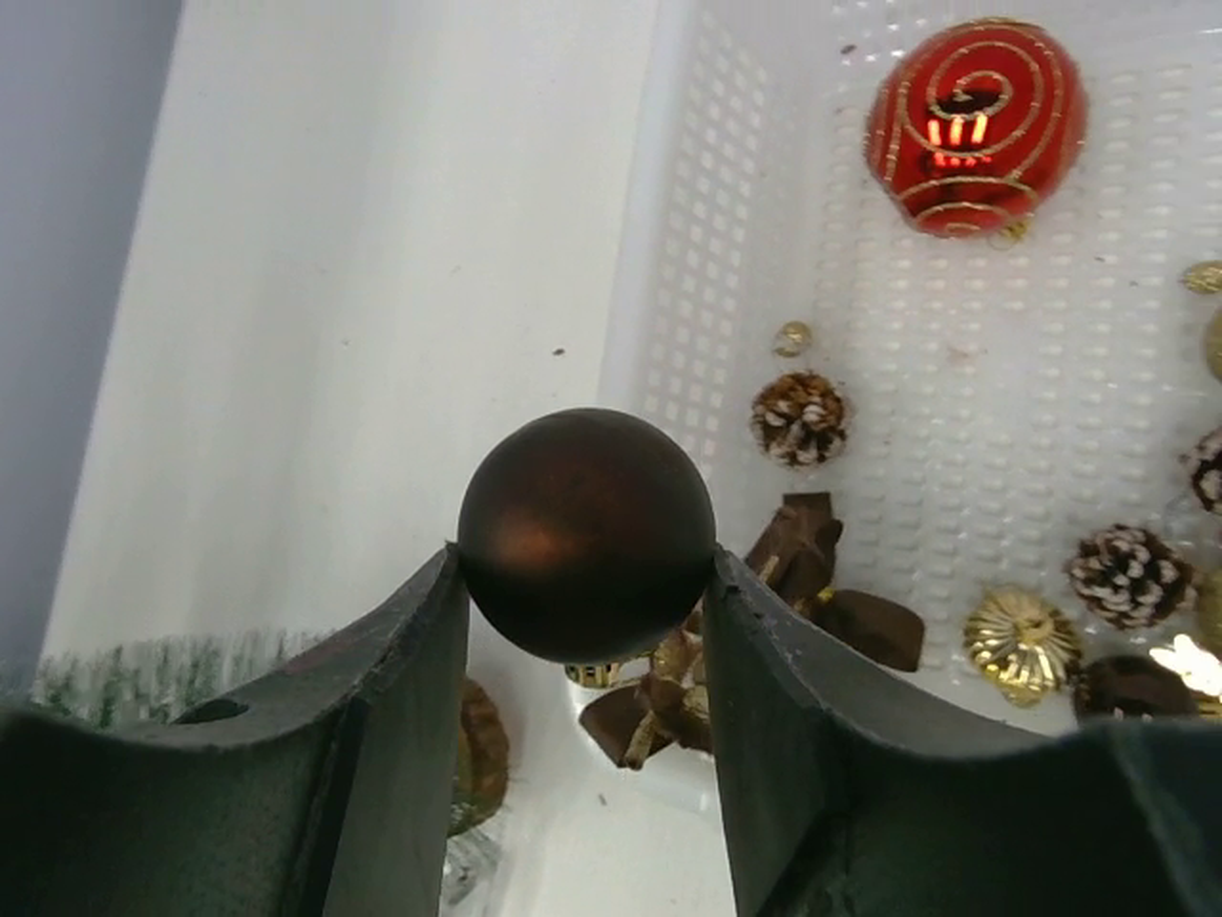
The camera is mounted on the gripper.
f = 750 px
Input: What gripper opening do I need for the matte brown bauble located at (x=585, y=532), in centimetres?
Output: My estimate is 4.6 centimetres.
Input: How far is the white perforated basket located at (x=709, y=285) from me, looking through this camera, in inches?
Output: About 12.3 inches.
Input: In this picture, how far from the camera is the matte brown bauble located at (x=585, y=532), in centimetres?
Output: Depth: 12.2 centimetres.
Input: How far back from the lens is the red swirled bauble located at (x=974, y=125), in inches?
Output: Approximately 10.3 inches.
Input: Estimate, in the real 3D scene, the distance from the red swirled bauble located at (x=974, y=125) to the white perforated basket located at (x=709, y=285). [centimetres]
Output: Around 11.1 centimetres, point to point.
